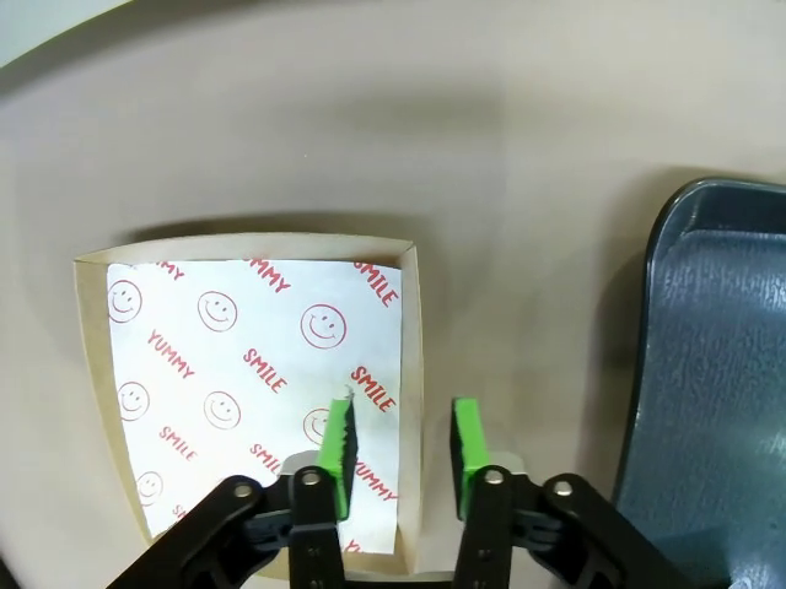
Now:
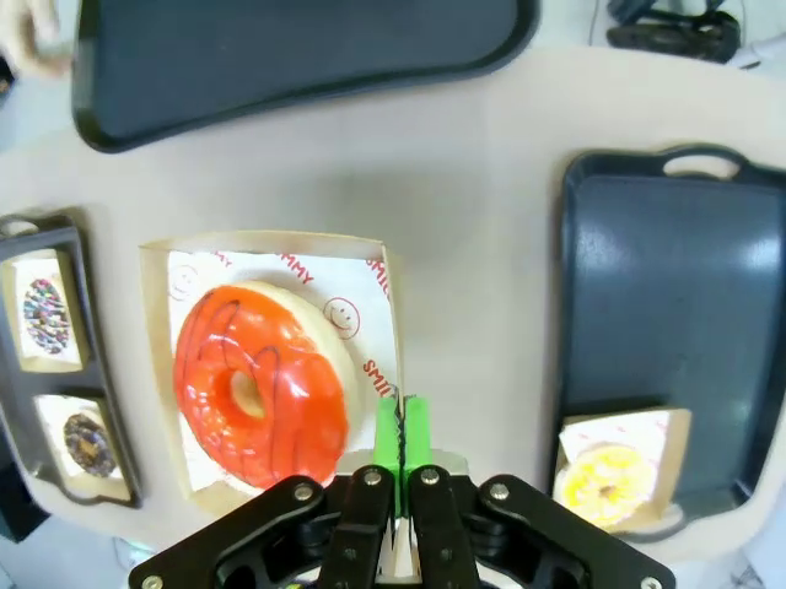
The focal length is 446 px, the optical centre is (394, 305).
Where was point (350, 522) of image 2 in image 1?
on the gripper
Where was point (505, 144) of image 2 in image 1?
[512, 149]
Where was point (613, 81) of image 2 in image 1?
[727, 33]
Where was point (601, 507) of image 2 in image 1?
out of view
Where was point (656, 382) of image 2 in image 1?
[729, 566]
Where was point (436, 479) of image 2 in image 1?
on the gripper
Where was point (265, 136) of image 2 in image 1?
[48, 156]
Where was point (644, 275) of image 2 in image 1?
[756, 421]
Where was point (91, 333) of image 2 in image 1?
out of view
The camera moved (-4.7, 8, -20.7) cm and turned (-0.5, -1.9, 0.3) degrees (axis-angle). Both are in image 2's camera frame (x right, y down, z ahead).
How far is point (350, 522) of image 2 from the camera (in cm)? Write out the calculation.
Same point in image 1: it moves with the camera, so can't triangulate
Depth ≈ 8.5 cm
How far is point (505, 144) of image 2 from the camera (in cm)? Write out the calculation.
Same point in image 1: (512, 149)
Lens distortion: too large to triangulate
Depth ≈ 35.3 cm
